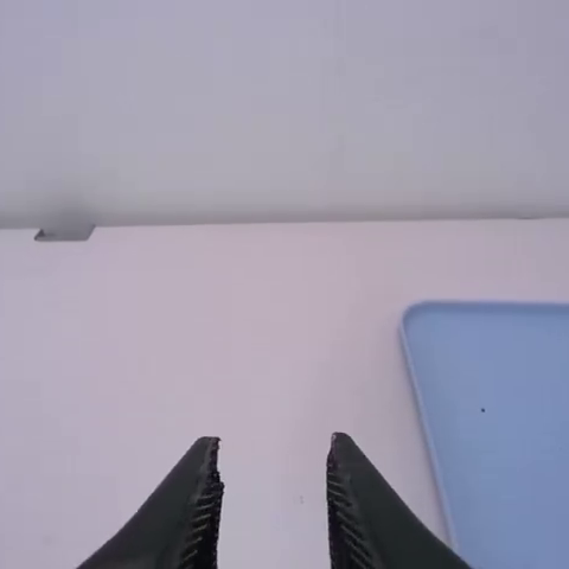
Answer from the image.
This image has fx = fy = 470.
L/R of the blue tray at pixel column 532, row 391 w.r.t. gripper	right
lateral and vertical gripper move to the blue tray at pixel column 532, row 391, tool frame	0.20 m right, 0.15 m down
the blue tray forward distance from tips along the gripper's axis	0.21 m
